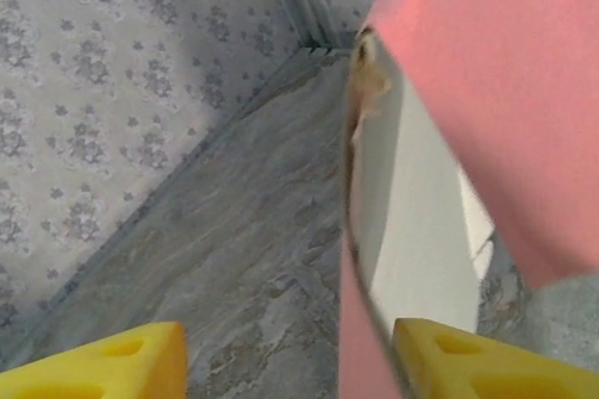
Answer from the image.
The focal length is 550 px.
Pointing the TCP at the pink sheet located at (x=566, y=94) means moving it in the image up.
Horizontally, the pink sheet located at (x=566, y=94) is offset from the gripper to the right.
